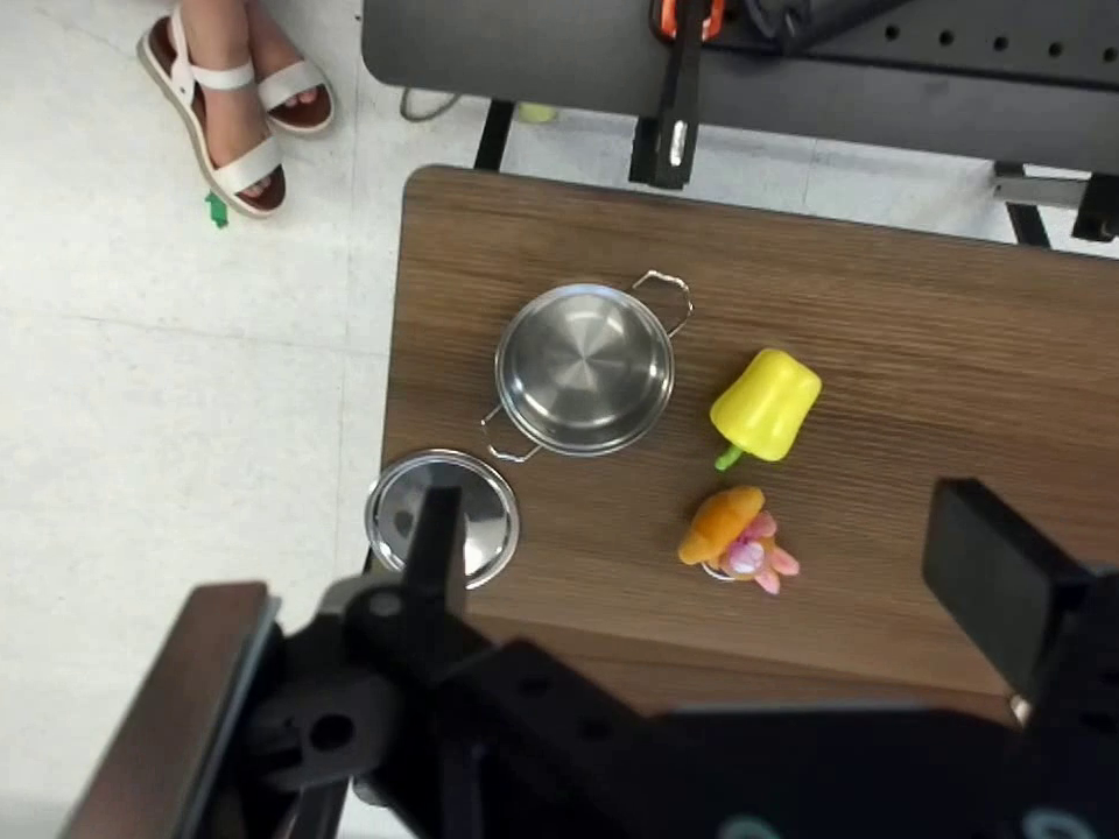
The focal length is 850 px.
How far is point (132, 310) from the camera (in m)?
1.297
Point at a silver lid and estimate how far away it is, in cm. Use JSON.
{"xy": [440, 467], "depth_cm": 53.8}
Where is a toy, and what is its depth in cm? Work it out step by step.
Location: (729, 543)
Edges: (733, 578), (763, 493)
Size in the image = √((763 - 733)² + (578 - 493)²) = 90 px
Real size ≈ 5.5 cm
Distance from the camera = focal length · real size / size in the image = 850 · 5.5 / 90 = 51.9 cm
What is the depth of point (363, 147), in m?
1.204
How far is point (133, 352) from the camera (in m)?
1.316
